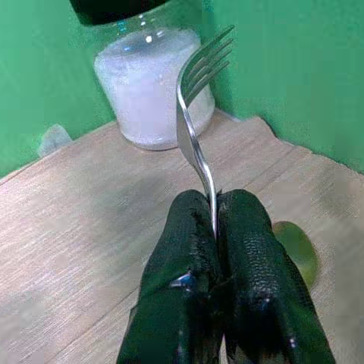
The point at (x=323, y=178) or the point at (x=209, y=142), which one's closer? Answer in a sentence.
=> Between the point at (x=323, y=178) and the point at (x=209, y=142), the nearer to the camera turns out to be the point at (x=323, y=178).
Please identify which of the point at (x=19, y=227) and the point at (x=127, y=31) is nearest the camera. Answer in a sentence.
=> Of the point at (x=19, y=227) and the point at (x=127, y=31), the lower depth value goes to the point at (x=127, y=31).
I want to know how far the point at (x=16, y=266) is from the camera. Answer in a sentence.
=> The range from the camera to the point at (x=16, y=266) is 27.4 centimetres.
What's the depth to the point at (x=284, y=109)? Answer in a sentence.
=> The distance between the lens and the point at (x=284, y=109) is 26.0 centimetres.
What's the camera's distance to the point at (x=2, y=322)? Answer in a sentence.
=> The distance from the camera to the point at (x=2, y=322) is 23.7 centimetres.
